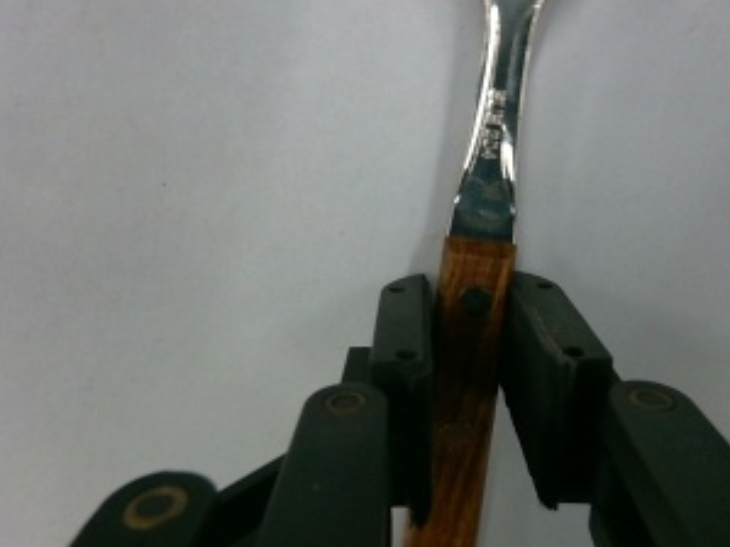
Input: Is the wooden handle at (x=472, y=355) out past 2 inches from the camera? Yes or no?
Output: yes
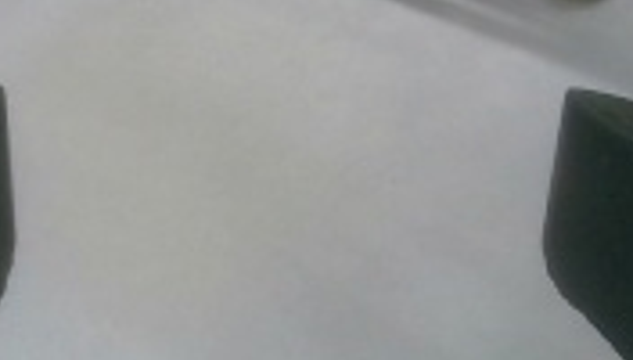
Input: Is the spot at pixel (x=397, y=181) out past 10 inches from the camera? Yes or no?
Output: no
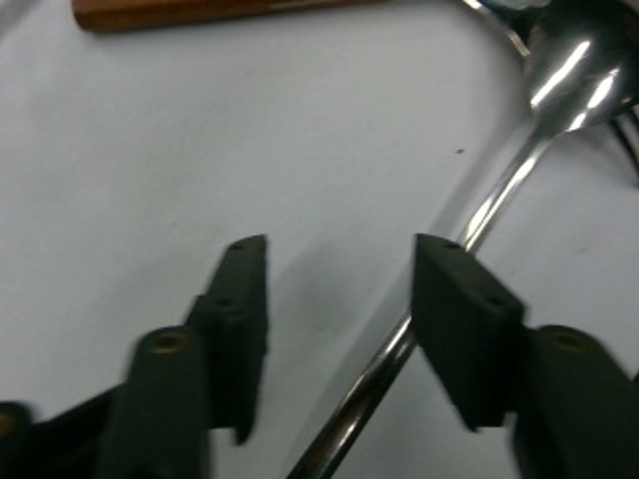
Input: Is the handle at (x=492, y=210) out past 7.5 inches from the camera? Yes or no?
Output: no
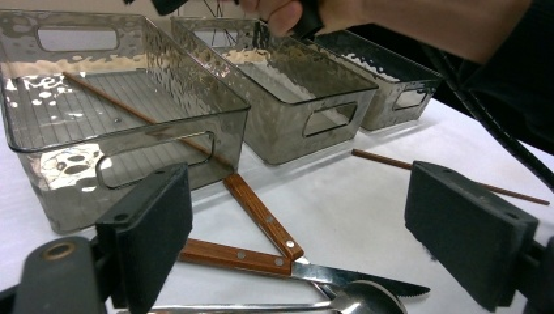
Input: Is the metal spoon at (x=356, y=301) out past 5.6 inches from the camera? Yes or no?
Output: yes
